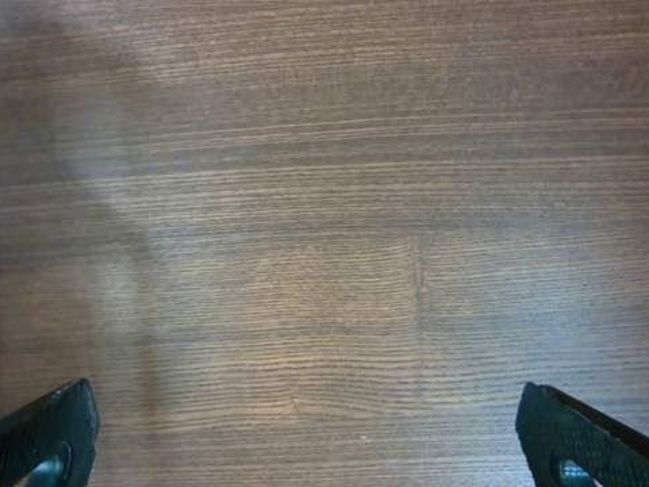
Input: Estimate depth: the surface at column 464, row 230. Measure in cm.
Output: 25.7 cm or so.
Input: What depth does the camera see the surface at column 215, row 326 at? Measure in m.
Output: Its depth is about 0.255 m.
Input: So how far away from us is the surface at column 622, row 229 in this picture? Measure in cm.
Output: The depth is 25.7 cm.
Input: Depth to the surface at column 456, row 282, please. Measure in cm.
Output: Depth: 25.6 cm.
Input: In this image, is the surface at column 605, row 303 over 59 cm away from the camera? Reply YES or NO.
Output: NO
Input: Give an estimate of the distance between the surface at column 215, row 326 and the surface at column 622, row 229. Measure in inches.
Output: 9.6 in
